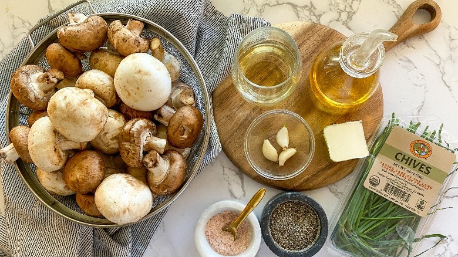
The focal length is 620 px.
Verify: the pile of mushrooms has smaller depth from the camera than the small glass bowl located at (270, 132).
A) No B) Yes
B) Yes
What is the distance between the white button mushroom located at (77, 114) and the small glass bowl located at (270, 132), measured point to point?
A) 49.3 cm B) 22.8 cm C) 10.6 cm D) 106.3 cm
B) 22.8 cm
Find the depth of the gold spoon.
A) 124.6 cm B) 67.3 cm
B) 67.3 cm
